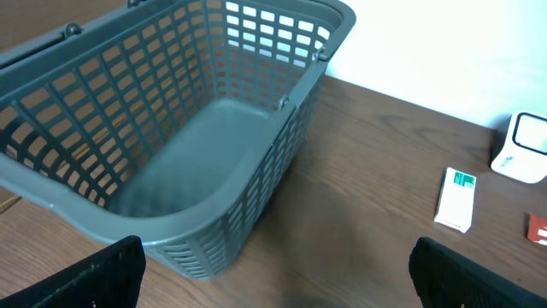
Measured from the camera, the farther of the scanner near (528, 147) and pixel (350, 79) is pixel (350, 79).
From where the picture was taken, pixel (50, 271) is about four hundred twenty-one millimetres away.
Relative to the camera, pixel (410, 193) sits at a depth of five hundred thirty-one millimetres.
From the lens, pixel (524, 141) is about five hundred thirty-four millimetres away.
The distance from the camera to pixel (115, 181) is four hundred sixty-four millimetres.
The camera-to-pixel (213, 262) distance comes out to three hundred twenty-seven millimetres.
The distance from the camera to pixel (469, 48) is five hundred seventy-four millimetres.
